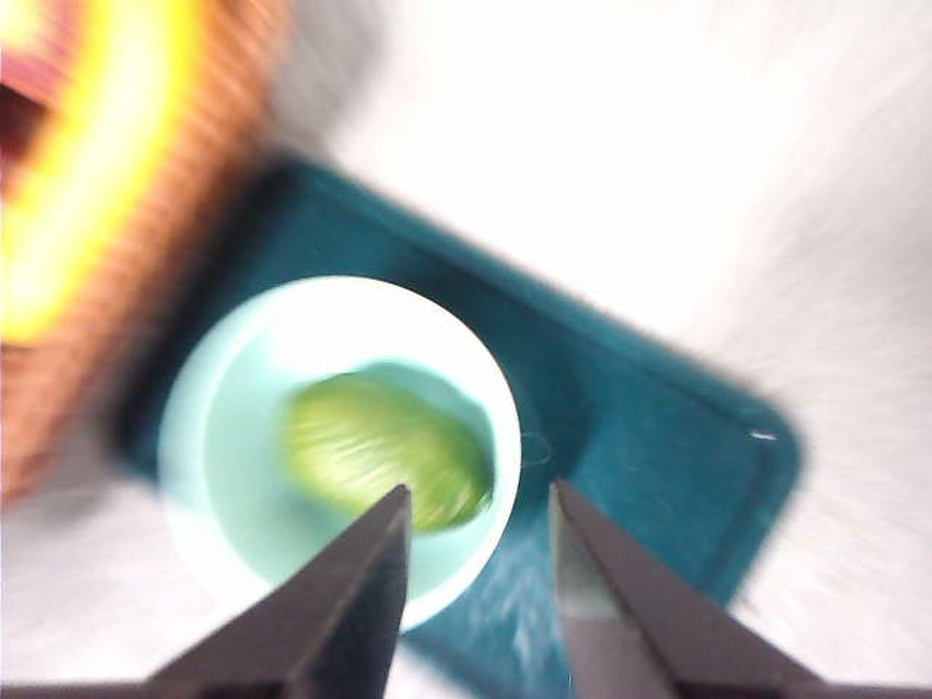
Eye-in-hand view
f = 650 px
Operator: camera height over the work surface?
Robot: 0.270 metres
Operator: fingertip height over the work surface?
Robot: 0.146 metres
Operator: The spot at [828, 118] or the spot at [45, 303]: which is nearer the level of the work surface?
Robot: the spot at [828, 118]
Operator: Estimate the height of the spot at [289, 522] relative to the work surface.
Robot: 0.030 metres
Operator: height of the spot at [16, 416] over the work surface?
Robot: 0.057 metres
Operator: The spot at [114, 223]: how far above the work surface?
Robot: 0.062 metres
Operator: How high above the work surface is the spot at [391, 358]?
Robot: 0.031 metres
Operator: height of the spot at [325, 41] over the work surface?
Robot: 0.000 metres
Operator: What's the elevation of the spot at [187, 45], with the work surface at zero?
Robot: 0.070 metres
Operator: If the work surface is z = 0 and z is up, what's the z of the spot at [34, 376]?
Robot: 0.057 metres
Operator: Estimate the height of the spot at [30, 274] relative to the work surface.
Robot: 0.065 metres
